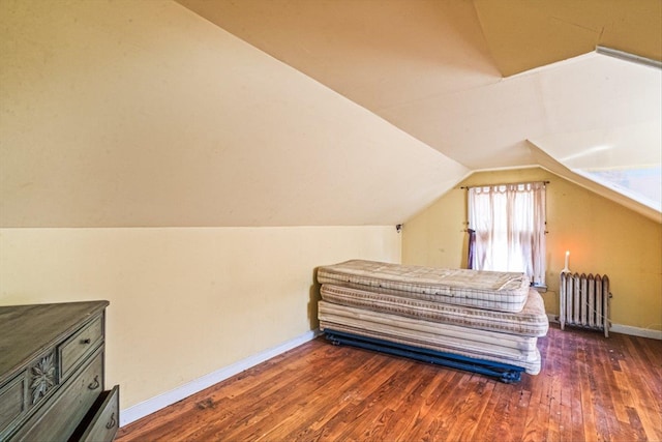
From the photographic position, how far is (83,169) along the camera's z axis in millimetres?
1604

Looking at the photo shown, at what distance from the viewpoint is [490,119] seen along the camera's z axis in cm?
244

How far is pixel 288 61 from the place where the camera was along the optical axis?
1.66 meters

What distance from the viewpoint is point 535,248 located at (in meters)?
4.50

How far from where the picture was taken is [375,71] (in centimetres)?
172

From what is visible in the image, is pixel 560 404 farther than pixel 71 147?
Yes

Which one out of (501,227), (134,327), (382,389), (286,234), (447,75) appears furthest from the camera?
(501,227)

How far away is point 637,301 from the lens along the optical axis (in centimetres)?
392

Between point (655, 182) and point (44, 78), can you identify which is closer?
point (44, 78)

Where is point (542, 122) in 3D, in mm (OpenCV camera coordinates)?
(1679, -780, 2449)

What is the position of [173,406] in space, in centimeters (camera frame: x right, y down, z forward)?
(-118, 138, 230)

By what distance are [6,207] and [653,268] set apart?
20.1 ft

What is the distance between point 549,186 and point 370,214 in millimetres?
2641

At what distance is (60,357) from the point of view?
3.85ft

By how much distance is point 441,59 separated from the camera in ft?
5.10

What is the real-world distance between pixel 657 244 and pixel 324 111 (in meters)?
4.55

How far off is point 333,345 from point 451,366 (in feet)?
4.14

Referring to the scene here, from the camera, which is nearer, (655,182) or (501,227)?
(655,182)

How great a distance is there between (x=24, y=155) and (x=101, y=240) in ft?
2.46

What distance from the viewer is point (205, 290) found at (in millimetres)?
2584

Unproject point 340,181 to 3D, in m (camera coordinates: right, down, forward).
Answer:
(0.10, -0.40, 3.11)

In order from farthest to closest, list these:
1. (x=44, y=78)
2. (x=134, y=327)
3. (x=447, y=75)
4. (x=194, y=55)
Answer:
(x=134, y=327) → (x=447, y=75) → (x=194, y=55) → (x=44, y=78)

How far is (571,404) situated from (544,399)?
0.56ft
